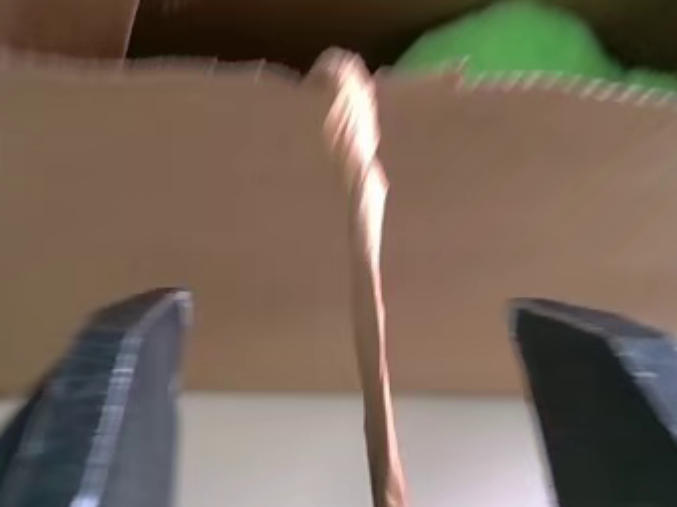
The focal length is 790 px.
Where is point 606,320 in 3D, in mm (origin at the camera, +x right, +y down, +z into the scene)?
(29, 7, 87)

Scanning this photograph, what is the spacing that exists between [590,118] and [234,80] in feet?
0.160

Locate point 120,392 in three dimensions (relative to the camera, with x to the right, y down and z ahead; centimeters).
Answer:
(-1.9, 1.2, 6.7)

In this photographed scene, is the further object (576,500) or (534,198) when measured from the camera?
(534,198)

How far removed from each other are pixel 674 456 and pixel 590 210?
0.064 metres

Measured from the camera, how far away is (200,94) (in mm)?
90

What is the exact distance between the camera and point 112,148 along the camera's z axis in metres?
0.097

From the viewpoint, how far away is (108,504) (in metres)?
0.060

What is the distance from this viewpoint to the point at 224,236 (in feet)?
0.380

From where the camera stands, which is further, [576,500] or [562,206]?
[562,206]

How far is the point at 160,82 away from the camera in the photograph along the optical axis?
0.288 ft

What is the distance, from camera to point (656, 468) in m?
0.069

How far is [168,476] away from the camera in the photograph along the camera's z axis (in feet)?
0.260

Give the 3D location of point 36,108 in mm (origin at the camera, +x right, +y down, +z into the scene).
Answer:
(-35, -17, 89)

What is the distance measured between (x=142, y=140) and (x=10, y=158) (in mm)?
18

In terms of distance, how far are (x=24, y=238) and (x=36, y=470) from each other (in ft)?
0.208

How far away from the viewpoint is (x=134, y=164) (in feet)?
0.330

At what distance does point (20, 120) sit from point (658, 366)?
0.074m

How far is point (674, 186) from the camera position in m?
0.124

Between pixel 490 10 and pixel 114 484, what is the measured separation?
0.162 m
